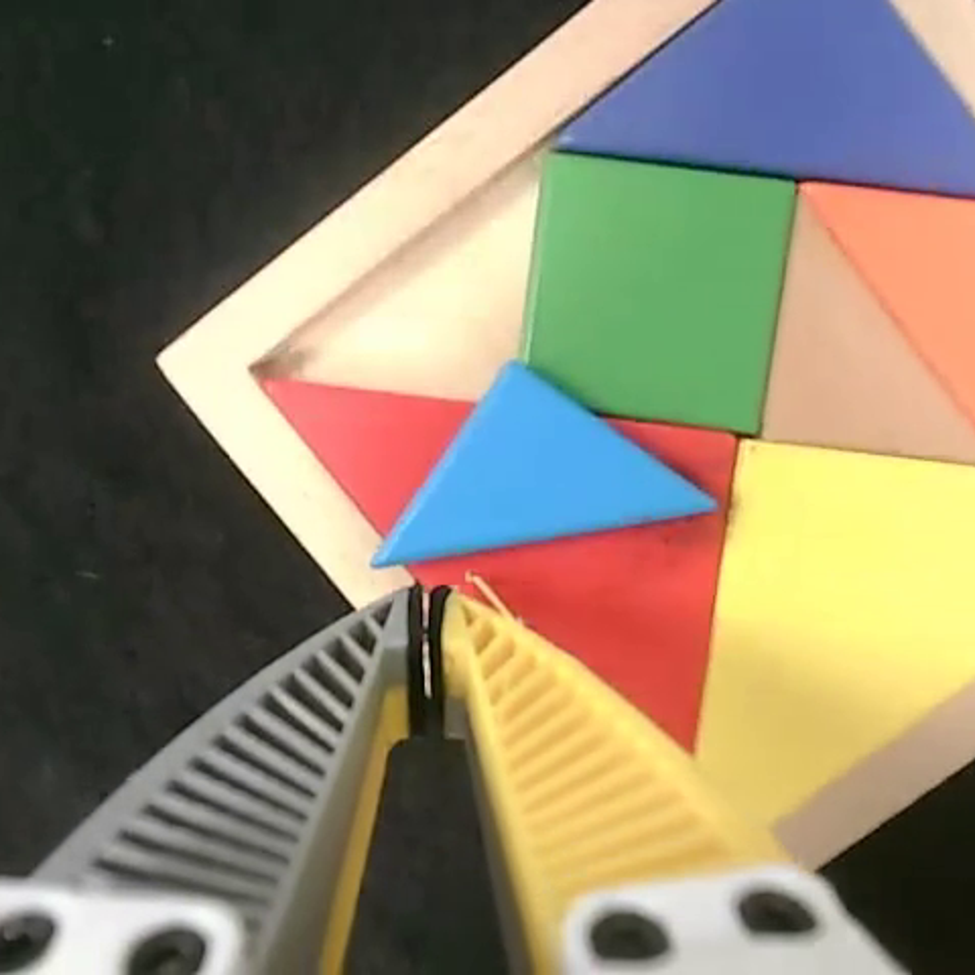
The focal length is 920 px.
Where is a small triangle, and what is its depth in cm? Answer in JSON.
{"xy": [541, 474], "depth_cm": 12.9}
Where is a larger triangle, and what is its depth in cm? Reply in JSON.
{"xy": [622, 612], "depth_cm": 13.5}
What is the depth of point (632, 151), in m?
0.130
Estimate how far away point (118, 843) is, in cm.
8.2
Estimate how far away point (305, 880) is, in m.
0.081
